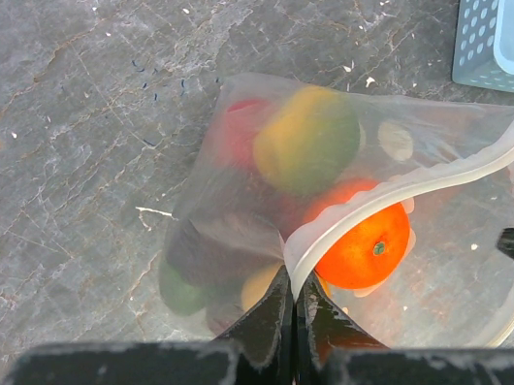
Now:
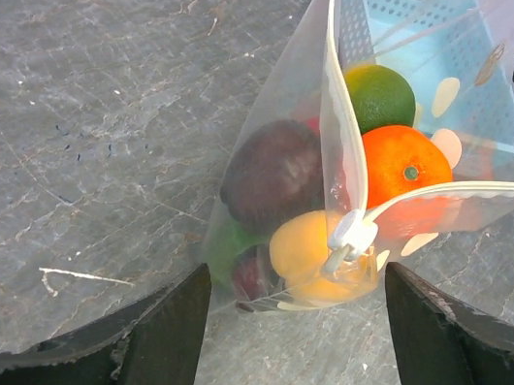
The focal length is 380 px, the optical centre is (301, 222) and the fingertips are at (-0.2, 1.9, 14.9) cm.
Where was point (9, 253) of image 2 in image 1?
[112, 193]
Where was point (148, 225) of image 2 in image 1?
[219, 168]
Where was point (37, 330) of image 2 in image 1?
[140, 256]
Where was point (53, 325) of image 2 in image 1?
[151, 253]
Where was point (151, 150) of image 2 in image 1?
[222, 85]
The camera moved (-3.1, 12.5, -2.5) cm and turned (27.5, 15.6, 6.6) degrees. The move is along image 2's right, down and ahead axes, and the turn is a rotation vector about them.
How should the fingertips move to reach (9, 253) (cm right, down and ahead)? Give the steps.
In image 1: (112, 193)
Lens distortion: small
Without the rotation = (112, 193) rotated by (-27.5, -15.6, -6.6) degrees = (-67, 440)
Parallax in y = 440 − 253 = 187 px
Pixels from centre = 440 − 222 = 218 px
Depth = (focal length × move down − pixels from centre × move ahead) / parallax = (380 × 12.5 − 218 × (-2.5)) / 187 = (4750 − (-545)) / 187 = 5295 / 187 = 28.3 cm
Right of the camera ≈ -22.1 cm
Down from the camera ≈ 2.4 cm
Offset = (right, down, depth) − fingertips = (-22.1, 2.4, 28.3) − (-0.2, 1.9, 14.9) = (-21.9, 0.5, 13.4) cm
Is that point where the fingertips would close? no
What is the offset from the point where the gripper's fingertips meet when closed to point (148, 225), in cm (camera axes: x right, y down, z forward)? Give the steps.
In image 1: (219, 168)
Lens distortion: small
Without the rotation = (219, 168) rotated by (-27.5, -15.6, -6.6) degrees = (95, 380)
Parallax in y = 380 − 225 = 155 px
Pixels from centre = 380 − 222 = 158 px
Depth = (focal length × move down − pixels from centre × move ahead) / parallax = (380 × 12.5 − 158 × (-2.5)) / 155 = (4750 − (-395)) / 155 = 5145 / 155 = 33.2 cm
Right of the camera = (x − centre x) × depth / focal length = (148 − 301) × 33.2 / 380 = -13.4 cm
Down from the camera = (y − centre y) × depth / focal length = (225 − 222) × 33.2 / 380 = 0.3 cm
Offset = (right, down, depth) − fingertips = (-13.4, 0.3, 33.2) − (-0.2, 1.9, 14.9) = (-13.2, -1.6, 18.3) cm
Is that point where the fingertips would close? no
